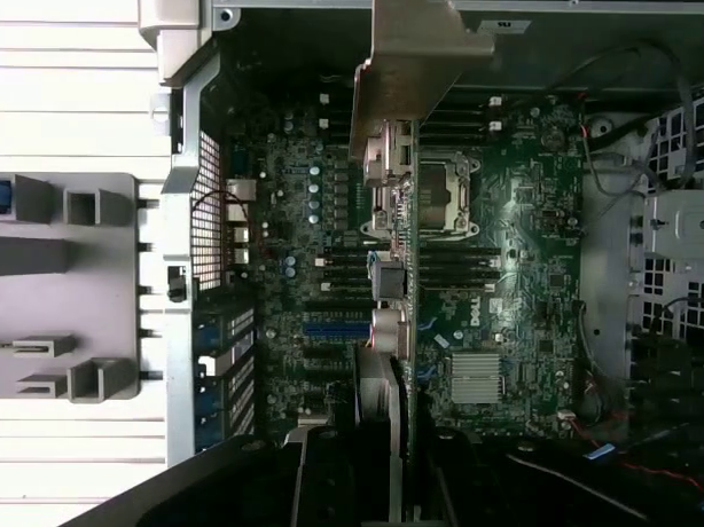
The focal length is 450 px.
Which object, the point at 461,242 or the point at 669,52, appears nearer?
the point at 669,52

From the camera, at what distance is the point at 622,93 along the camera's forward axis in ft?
1.288

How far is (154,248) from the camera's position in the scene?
41.3 cm

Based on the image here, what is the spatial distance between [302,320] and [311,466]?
1.009 feet

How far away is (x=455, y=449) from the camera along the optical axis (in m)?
0.103

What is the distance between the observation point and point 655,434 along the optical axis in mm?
295

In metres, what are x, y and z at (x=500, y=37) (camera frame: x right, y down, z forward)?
(0.098, -0.149, 0.297)

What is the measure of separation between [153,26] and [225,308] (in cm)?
17.2

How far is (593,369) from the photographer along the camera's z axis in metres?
0.402

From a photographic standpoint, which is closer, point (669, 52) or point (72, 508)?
point (669, 52)

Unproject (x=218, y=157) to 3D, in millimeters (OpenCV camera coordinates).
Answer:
(-104, -83, 353)

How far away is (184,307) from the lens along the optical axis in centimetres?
24.6

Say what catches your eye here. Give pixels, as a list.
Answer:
- gpu (397,277)

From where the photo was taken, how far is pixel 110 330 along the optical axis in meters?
0.409

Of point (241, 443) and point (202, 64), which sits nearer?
point (241, 443)

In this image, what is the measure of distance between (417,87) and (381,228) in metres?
0.276

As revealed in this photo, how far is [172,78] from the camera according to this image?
0.814ft

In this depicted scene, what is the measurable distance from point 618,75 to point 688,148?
0.082 metres
